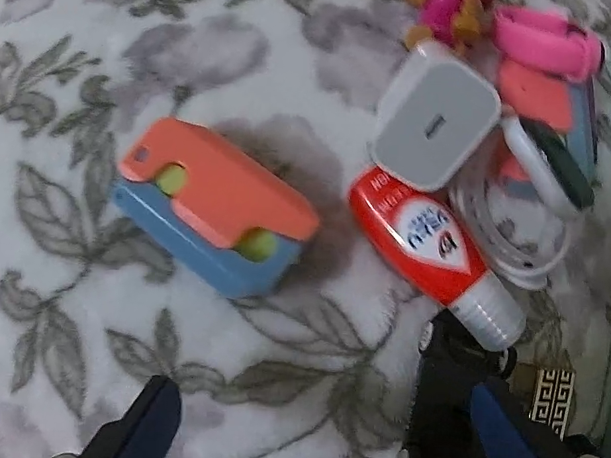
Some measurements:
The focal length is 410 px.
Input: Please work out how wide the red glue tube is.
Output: About 2.5 cm.
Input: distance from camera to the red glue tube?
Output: About 12.8 cm.
